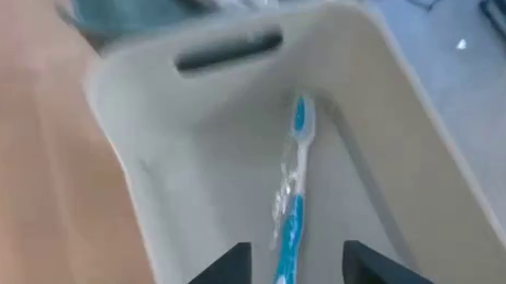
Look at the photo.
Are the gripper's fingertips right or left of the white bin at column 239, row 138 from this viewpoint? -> right
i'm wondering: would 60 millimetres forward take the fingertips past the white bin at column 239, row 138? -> no
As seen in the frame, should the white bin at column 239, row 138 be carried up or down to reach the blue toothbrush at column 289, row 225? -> down
